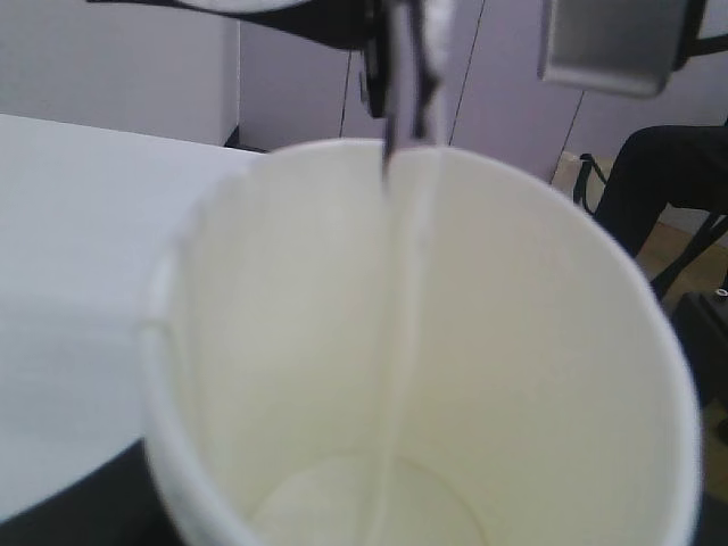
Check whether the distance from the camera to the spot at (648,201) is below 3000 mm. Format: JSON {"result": true}
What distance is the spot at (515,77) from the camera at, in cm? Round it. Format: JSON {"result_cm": 181}
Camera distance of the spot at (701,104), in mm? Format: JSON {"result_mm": 1870}
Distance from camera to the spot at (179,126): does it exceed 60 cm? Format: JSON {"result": true}
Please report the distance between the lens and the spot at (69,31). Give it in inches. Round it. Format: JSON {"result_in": 31}
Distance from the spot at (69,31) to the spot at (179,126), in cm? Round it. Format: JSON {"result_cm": 51}
